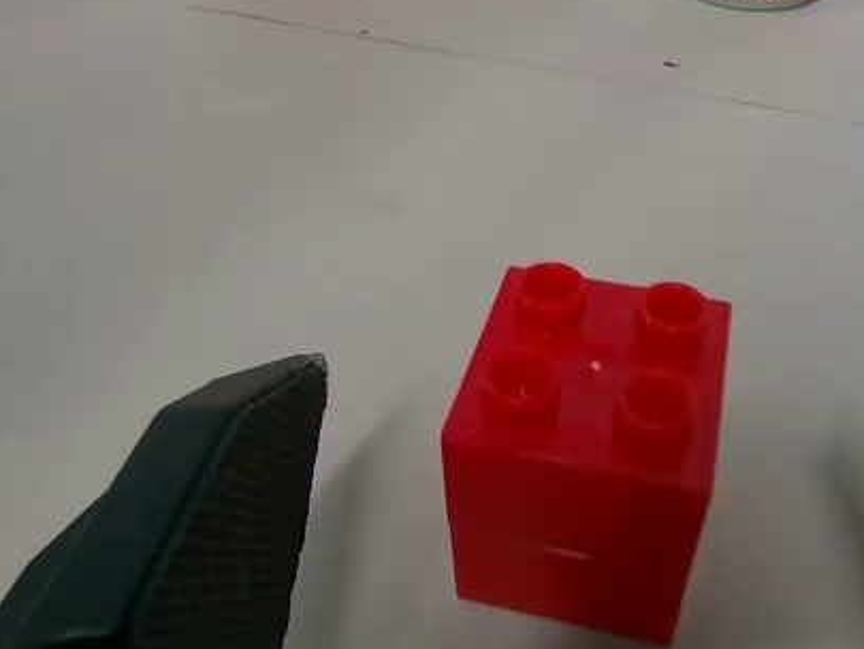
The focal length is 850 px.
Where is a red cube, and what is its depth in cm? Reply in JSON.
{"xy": [592, 449], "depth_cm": 9.6}
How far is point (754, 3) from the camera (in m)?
0.28
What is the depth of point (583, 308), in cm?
11.0
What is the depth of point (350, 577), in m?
0.12
